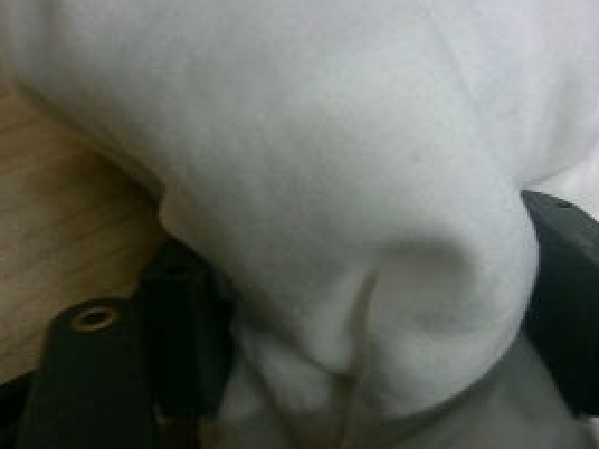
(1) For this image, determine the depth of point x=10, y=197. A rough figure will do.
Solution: 95 mm
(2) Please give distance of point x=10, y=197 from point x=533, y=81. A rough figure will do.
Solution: 98 mm
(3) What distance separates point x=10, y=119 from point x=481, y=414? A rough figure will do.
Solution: 103 mm
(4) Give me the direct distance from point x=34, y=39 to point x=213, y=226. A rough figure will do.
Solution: 31 mm
